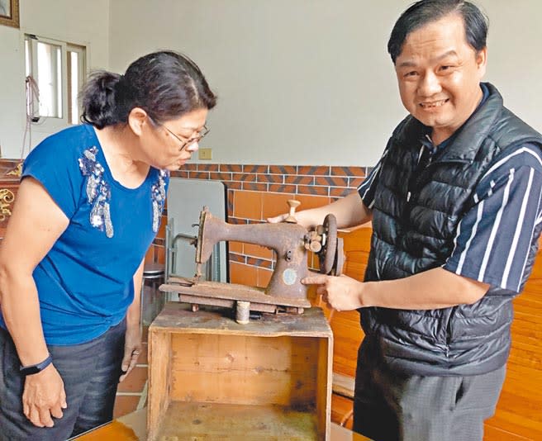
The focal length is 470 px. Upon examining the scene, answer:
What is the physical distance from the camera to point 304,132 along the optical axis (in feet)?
9.81

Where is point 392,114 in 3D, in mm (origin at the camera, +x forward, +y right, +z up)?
(2574, 663, 578)

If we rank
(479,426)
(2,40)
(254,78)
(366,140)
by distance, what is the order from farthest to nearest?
(2,40) > (254,78) > (366,140) > (479,426)

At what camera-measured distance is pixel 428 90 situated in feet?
3.46

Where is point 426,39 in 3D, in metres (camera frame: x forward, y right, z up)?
(1.03, 0.34, 0.39)

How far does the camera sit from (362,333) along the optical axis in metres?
2.24

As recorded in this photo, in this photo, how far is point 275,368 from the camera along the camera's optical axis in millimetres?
1350

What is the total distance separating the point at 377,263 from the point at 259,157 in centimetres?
211

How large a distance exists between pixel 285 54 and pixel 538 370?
226 cm

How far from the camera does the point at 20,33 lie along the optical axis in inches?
169

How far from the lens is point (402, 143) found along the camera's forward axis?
1304 millimetres

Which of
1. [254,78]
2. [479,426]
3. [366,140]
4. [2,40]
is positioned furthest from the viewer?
[2,40]

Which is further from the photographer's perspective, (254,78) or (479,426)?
(254,78)

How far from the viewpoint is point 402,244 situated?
1.20 meters

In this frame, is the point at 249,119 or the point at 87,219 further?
the point at 249,119

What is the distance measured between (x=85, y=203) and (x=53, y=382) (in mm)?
465

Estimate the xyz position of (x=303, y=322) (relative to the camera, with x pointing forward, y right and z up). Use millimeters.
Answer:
(1152, 80, -249)

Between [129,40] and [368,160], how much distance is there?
9.49 feet

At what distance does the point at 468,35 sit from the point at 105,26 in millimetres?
4503

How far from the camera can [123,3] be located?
4461 mm

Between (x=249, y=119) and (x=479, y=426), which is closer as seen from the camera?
(x=479, y=426)

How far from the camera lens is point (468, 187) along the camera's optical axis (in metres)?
1.05

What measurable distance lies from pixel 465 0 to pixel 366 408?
1102mm
